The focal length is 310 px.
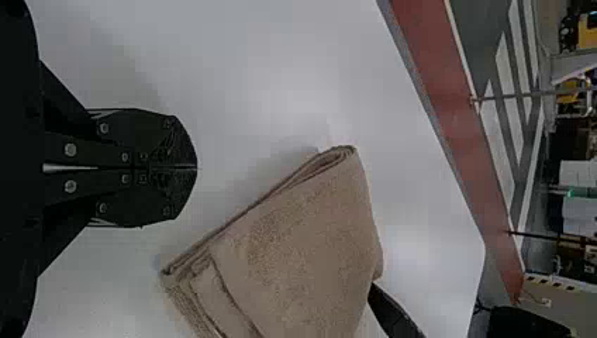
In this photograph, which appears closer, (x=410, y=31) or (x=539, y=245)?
(x=410, y=31)

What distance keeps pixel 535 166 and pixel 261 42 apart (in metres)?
7.262

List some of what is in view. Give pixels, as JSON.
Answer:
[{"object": "towel", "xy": [303, 247]}]

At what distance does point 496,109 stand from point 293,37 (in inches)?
168.40

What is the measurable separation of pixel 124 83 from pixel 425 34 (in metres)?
2.605

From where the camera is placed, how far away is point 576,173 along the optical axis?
20.894 feet

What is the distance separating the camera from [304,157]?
1.013 ft

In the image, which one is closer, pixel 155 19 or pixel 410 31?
pixel 155 19

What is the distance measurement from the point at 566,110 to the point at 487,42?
479.0 cm

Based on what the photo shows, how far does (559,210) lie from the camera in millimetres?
7021

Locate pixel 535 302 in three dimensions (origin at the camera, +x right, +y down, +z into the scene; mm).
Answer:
(4043, 2292, 5147)

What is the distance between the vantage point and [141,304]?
20.4cm

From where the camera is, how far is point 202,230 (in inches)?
9.17

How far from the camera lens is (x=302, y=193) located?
26.9 centimetres

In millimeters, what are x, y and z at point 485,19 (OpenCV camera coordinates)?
(2077, -1659, 3363)

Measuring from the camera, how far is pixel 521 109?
4.716 m

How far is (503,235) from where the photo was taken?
4336 millimetres

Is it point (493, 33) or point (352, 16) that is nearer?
point (352, 16)
